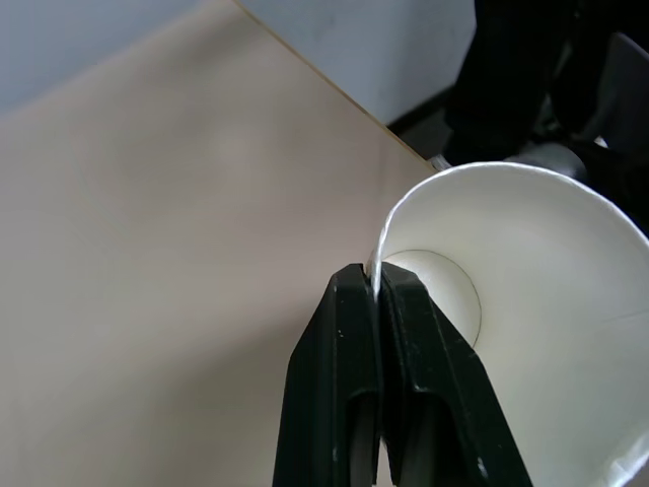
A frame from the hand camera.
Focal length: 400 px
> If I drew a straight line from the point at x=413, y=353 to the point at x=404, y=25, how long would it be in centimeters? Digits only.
94.1
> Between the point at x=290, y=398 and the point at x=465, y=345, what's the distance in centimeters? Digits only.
2.9
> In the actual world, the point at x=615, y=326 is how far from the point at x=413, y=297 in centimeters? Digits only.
5.9
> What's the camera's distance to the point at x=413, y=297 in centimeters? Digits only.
7.2
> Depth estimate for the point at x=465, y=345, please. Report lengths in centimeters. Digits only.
6.5
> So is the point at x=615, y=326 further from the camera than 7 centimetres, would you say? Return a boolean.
True
